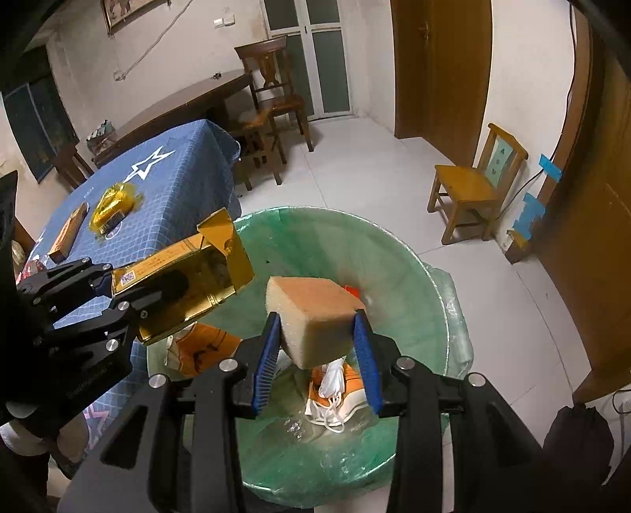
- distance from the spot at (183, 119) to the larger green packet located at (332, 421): Not in this picture.
- tan sponge block position in the image: (316, 316)
- depth at the bin located at (414, 284): 173 mm.
- est. distance the spot at (281, 69) to the dark chair located at (272, 103): 366 mm.
- the spot at (189, 210) camera distance: 311 mm.
